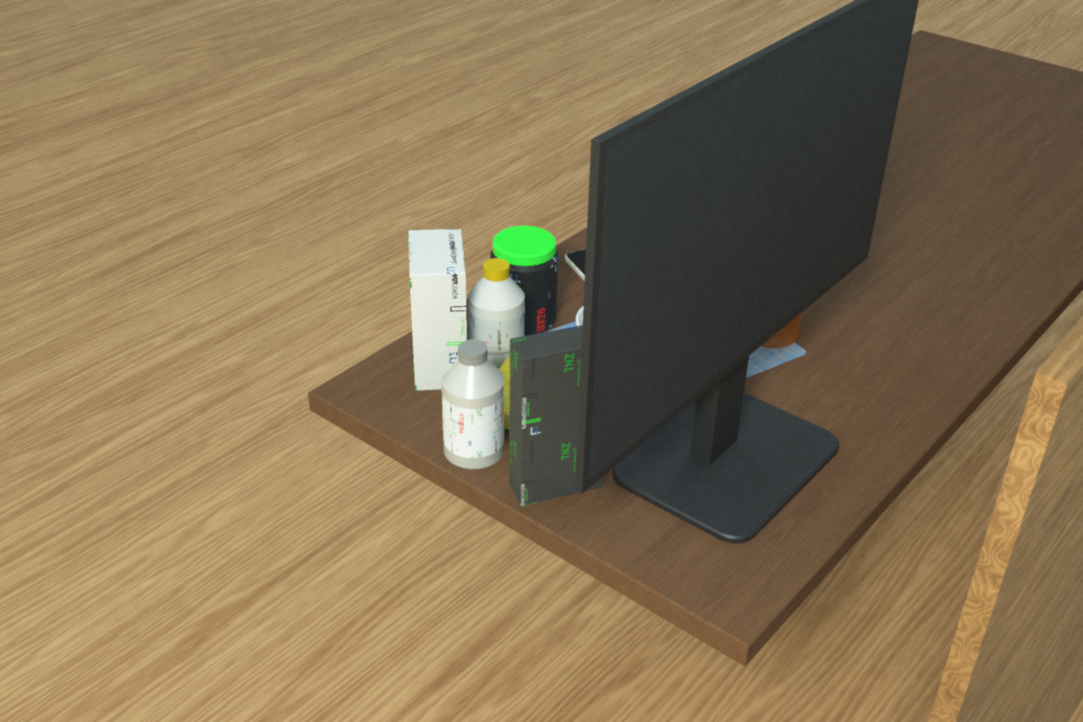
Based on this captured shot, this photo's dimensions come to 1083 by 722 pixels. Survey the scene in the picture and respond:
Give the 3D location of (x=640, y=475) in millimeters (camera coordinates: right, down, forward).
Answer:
(103, 120, 1283)

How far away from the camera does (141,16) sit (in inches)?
176.47

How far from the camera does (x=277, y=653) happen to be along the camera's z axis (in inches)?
79.95

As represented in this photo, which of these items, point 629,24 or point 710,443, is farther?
point 629,24

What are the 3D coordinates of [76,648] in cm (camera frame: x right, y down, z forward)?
(-77.0, 47.6, 203.3)

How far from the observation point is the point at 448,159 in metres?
3.56

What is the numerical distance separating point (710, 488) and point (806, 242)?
271mm

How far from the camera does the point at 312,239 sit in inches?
124.54

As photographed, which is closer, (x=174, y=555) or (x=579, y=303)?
(x=579, y=303)

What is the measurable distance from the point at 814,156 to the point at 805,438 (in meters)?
0.32

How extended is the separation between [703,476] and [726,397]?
0.09 metres

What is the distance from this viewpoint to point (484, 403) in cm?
125.7

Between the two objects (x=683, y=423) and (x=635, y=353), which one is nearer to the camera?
(x=635, y=353)

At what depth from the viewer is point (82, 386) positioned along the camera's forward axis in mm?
2625

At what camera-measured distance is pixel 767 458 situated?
131.0cm

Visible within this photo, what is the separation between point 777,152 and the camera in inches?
43.87

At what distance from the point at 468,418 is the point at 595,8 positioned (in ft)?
12.06
